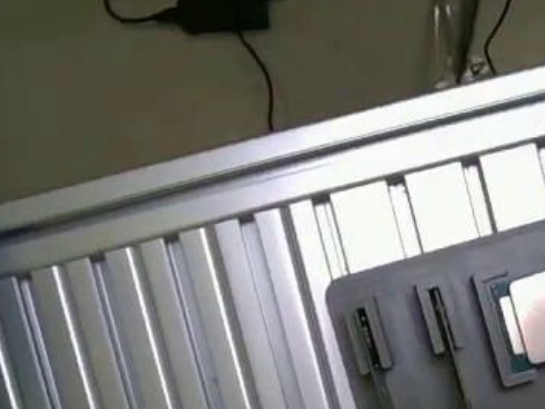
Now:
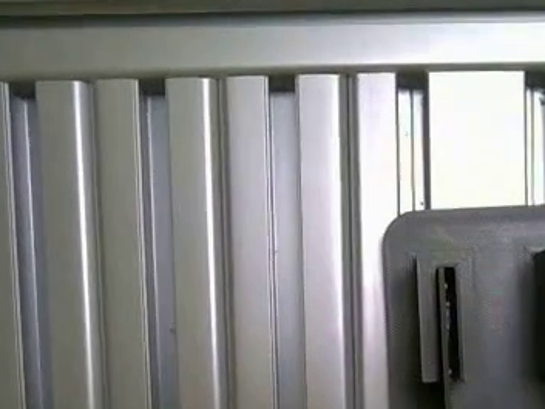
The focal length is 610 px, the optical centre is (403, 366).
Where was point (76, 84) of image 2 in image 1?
[127, 249]
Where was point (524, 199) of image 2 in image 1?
[402, 255]
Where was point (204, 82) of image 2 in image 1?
[201, 230]
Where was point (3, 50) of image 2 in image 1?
[81, 240]
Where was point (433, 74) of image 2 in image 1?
[332, 194]
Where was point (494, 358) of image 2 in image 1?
[406, 352]
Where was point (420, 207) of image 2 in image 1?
[345, 273]
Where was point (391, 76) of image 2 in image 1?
[309, 201]
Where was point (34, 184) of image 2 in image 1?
[115, 313]
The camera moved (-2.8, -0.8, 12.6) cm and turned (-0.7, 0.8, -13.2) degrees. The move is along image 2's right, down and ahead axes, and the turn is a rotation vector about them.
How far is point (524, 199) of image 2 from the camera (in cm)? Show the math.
In image 1: (402, 255)
Lens distortion: small
Without the rotation = (402, 255) rotated by (0.7, -0.8, 13.2) degrees = (420, 249)
Disparity in x = 420 - 524 = -104 px
Pixels from centre = 420 - 403 = 17 px
Depth = (focal length · move right - pixels from centre · move ahead) / disparity = (610 · (-2.8) - 17 · 12.6) / (-104) = (-1708 - 214.2) / (-104) = -1922.2 / (-104) = 18.5 cm
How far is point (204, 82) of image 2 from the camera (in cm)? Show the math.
In image 1: (201, 230)
Lens distortion: small
Without the rotation = (201, 230) rotated by (0.7, -0.8, 13.2) degrees = (229, 178)
Disparity in y = 178 - 82 = 96 px
Pixels from centre = 178 - 366 = -188 px
Depth = (focal length · move down - pixels from centre · move ahead) / disparity = (610 · (-0.8) - (-188) · 12.6) / 96 = (-488 - (-2368.8)) / 96 = 1880.8 / 96 = 19.6 cm
